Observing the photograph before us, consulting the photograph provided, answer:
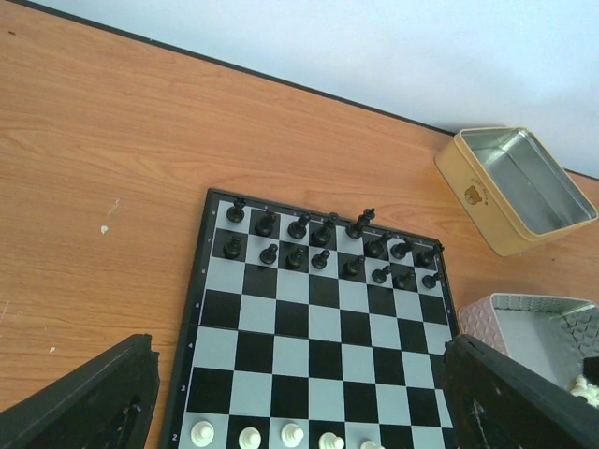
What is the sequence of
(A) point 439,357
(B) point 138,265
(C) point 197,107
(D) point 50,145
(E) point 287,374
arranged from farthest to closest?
(C) point 197,107
(D) point 50,145
(B) point 138,265
(E) point 287,374
(A) point 439,357

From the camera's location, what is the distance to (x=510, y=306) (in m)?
0.429

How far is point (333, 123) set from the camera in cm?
52.1

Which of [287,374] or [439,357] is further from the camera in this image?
[287,374]

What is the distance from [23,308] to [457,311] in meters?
0.419

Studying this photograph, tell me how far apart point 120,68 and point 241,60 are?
0.562ft

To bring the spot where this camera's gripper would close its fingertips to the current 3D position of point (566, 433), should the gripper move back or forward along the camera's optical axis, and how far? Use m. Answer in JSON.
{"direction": "back", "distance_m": 0.043}

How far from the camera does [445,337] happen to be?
0.374 meters

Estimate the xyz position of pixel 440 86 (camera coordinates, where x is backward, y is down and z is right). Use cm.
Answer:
(-56.7, -21.7, 22.4)

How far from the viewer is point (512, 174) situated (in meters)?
0.615

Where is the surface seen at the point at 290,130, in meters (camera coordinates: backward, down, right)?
(-0.484, -0.126, -0.008)

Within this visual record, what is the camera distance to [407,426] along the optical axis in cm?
31.1

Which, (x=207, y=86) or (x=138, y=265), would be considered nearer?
(x=138, y=265)

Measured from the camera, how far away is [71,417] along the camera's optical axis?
0.059 meters

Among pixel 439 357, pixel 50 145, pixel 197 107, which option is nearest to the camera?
pixel 439 357

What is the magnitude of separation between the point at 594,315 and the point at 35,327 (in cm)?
57.6

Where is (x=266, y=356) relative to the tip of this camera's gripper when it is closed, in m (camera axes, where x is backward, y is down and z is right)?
(-0.207, 0.074, -0.026)

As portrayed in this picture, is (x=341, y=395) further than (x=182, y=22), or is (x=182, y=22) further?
(x=182, y=22)

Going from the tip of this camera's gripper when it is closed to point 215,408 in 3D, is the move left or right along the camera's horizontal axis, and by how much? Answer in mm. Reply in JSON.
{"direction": "left", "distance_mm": 61}

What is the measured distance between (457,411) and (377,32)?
52.5 cm

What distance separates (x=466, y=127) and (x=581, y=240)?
0.851 ft

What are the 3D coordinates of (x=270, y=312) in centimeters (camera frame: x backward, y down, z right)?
(-32.3, 7.7, -2.3)

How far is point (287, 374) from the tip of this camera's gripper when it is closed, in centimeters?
22.3

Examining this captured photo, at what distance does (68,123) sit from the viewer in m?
0.375

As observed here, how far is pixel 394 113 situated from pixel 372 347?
1.373 feet

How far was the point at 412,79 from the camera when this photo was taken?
55.8 centimetres

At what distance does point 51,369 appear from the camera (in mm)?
261
